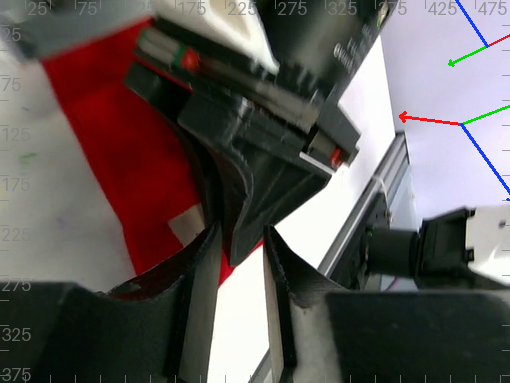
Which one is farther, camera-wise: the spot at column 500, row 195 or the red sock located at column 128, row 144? the spot at column 500, row 195
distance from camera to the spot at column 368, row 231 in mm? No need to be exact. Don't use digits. four hundred five millimetres
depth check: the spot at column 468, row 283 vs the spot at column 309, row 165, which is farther the spot at column 468, row 283
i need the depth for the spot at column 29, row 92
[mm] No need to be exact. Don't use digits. one hundred thirty millimetres
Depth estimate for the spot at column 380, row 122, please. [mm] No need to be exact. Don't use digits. four hundred ninety-six millimetres
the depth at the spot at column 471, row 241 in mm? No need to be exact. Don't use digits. three hundred one millimetres
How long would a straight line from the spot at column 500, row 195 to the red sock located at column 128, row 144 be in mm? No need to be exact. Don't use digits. six hundred fifty-three millimetres
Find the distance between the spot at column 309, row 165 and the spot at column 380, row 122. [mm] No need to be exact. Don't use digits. four hundred ten millimetres
